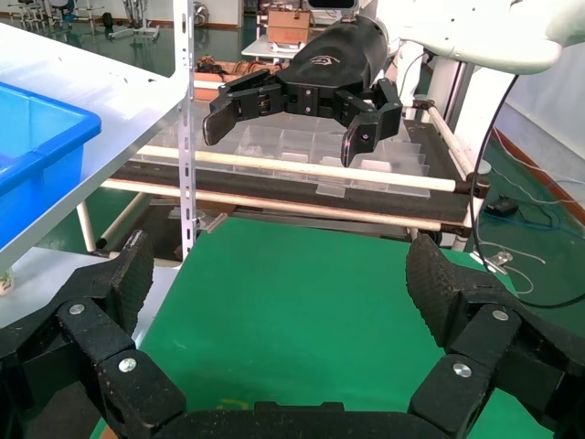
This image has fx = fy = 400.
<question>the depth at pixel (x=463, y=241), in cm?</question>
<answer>106.7 cm</answer>
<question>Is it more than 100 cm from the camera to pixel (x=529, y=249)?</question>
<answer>Yes</answer>
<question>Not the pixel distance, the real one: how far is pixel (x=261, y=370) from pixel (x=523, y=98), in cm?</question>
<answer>392.4 cm</answer>
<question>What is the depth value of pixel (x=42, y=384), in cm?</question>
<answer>9.5 cm</answer>
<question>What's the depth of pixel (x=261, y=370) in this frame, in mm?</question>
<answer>543 mm</answer>
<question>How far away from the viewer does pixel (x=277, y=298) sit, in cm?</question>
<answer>66.4 cm</answer>
